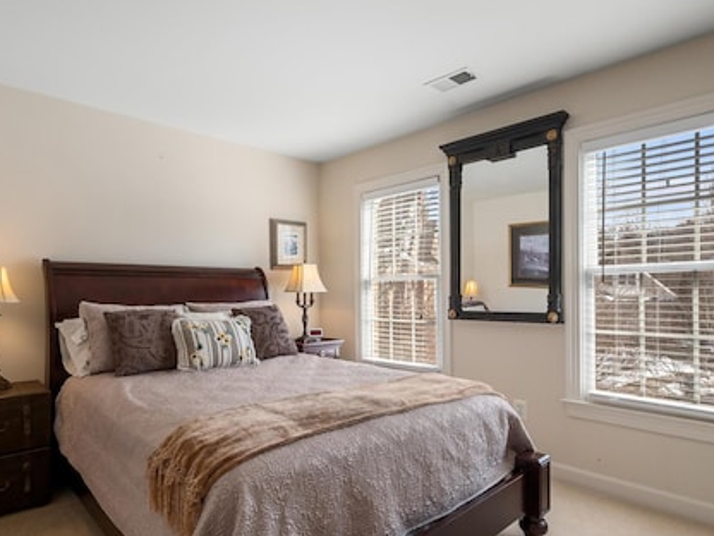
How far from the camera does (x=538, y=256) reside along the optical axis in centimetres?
321

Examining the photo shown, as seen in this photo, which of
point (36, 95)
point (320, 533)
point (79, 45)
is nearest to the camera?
point (320, 533)

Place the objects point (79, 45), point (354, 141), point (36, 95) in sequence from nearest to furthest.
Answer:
point (79, 45), point (36, 95), point (354, 141)

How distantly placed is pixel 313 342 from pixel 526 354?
171 cm

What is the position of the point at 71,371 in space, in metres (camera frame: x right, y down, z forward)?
(-1.81, 0.66, 2.71)

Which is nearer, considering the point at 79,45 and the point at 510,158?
the point at 79,45

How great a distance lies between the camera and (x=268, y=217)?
14.2 feet

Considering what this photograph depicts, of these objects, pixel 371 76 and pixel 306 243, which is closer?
pixel 371 76

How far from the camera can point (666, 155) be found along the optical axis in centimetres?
278

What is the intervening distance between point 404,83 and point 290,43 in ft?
2.87

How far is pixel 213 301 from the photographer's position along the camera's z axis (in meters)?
3.64

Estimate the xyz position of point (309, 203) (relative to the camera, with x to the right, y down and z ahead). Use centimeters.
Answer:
(-52, -67, 474)

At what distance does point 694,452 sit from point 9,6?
4.17 m

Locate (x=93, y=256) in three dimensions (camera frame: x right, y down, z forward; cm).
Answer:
(-194, -8, 316)

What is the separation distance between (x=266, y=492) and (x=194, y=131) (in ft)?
10.7

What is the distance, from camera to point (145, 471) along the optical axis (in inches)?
62.2

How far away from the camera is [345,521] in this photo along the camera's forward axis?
144 cm

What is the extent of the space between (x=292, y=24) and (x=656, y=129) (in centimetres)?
214

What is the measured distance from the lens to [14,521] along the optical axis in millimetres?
2254

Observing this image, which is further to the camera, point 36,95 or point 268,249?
point 268,249

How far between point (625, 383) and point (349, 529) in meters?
2.19

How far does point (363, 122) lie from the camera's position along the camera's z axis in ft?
12.3

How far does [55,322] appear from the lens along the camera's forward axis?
9.17ft
